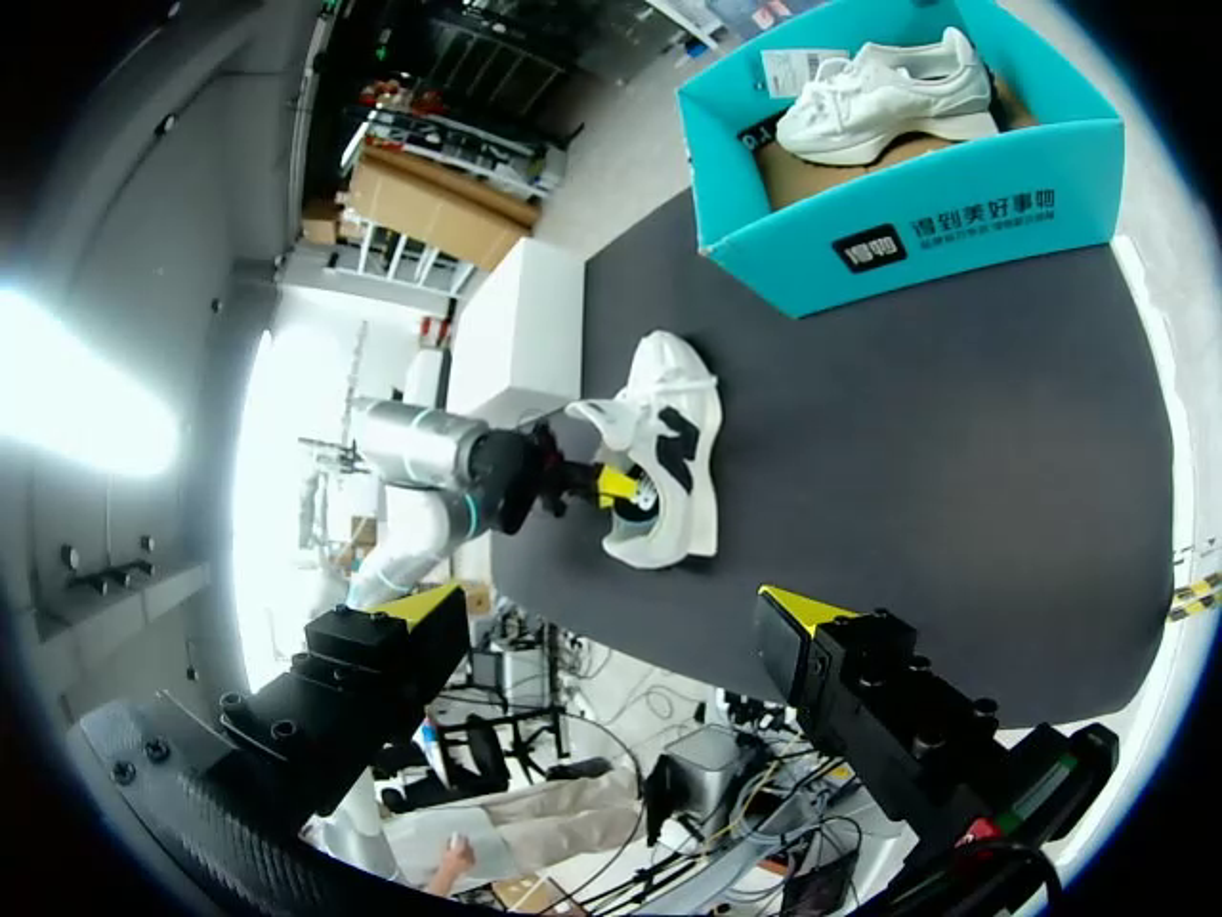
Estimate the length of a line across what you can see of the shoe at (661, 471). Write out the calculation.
Real size ≈ 24.6 cm
Edge pixels: (632, 361), (684, 557)
Size in pixels = √((684 − 632)² + (557 − 361)²) = 203 px
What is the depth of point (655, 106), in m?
1.959
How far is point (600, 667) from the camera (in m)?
1.724
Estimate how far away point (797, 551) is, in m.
0.363
